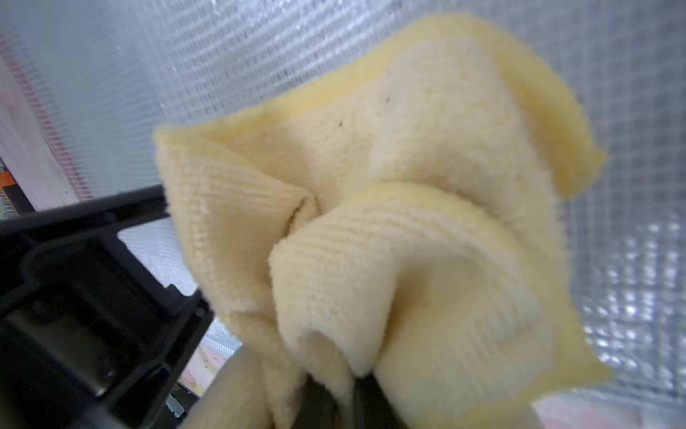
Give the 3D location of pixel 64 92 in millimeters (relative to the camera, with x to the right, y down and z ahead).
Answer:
(-163, -67, 142)

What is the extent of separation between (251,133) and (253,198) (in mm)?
18

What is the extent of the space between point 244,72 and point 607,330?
0.128 meters

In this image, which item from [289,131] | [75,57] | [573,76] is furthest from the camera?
[75,57]

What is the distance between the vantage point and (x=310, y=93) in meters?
0.067

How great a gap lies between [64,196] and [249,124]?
0.269 m

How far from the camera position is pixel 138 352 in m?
0.075

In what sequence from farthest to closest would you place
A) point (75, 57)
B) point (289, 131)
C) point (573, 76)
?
point (75, 57) > point (289, 131) > point (573, 76)

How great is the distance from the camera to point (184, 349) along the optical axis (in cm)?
8.2

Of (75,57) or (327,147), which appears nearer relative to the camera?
(327,147)

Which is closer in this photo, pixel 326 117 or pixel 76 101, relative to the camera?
pixel 326 117

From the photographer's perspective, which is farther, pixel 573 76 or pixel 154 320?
pixel 154 320

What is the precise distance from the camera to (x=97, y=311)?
0.070m

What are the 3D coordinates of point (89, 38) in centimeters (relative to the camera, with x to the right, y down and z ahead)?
(-11.6, -7.6, 11.2)

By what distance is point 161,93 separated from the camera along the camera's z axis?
10.3cm

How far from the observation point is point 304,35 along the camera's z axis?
6.7cm

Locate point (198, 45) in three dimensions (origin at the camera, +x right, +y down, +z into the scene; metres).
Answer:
(-0.050, -0.055, 0.085)

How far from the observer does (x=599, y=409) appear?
7.5cm

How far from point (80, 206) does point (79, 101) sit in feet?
0.391

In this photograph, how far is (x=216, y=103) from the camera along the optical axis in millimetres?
91

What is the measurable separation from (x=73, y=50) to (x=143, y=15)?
6.6 cm

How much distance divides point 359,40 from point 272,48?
0.093 feet

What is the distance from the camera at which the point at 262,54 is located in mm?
75
